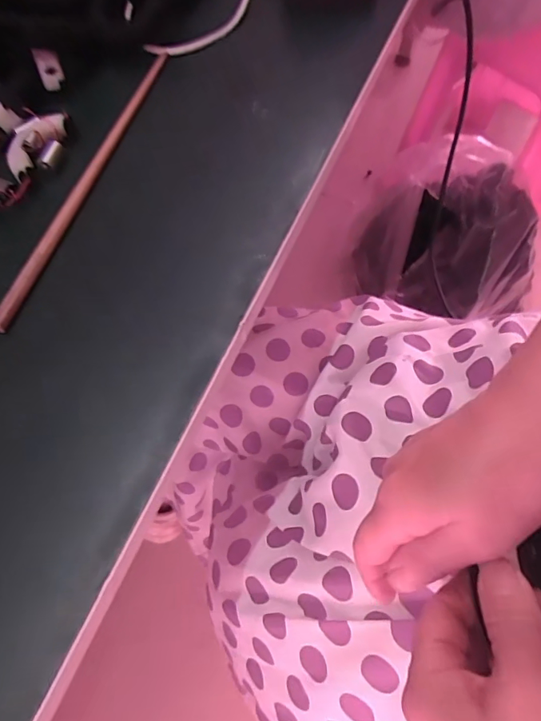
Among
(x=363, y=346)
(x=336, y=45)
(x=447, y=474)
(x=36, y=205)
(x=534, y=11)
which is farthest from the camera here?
(x=534, y=11)

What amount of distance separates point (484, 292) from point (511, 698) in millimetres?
823

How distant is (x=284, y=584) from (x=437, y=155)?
2.845ft

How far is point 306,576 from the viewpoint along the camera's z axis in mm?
296

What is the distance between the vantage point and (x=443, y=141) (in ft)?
2.96

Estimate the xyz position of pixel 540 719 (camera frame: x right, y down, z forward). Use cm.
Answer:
(8.0, 10.7, 13.6)

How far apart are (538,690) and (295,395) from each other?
270 millimetres

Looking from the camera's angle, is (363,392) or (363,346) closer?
(363,392)

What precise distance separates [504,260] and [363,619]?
0.80 metres

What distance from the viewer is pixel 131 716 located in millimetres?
810

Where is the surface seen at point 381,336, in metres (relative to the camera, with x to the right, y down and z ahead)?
(0.090, -0.019, 0.371)

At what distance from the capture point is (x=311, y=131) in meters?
0.50

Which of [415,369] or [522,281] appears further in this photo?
[522,281]

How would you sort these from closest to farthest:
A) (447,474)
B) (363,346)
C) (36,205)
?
(447,474)
(36,205)
(363,346)

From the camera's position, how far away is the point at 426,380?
1.016 feet

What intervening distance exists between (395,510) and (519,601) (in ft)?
0.18

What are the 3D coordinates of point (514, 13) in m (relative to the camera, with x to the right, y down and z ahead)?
(0.415, -0.591, 0.783)

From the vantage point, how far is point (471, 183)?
0.95m

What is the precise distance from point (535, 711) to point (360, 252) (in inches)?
32.51

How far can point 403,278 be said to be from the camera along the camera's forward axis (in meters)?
0.91

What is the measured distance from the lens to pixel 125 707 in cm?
81.7

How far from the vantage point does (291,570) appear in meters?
0.31

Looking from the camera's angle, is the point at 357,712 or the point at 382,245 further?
the point at 382,245
